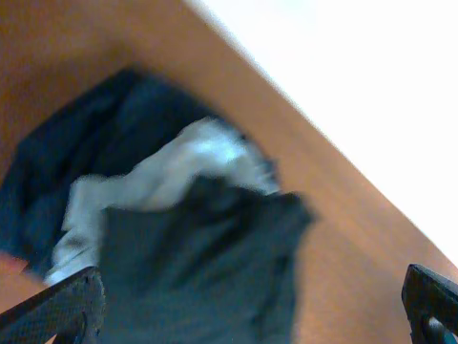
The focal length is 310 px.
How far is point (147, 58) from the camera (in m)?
0.42
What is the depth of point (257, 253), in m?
0.23
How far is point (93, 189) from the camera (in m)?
0.24
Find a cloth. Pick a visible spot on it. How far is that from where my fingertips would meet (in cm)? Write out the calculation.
Where the fingertips would meet: pixel (252, 282), depth ~ 9.5 cm
Cloth: pixel (198, 257), depth ~ 20.9 cm
Ahead = object depth - fingertip depth = 20.9 - 9.5 = 11.4 cm
Right of the fingertips ~ -3.7 cm
Down from the fingertips ~ 2.3 cm
Straight-line distance = sqrt(ahead**2 + right**2 + down**2) = sqrt(11.4**2 + (-3.7)**2 + 2.3**2) = 12.2 cm
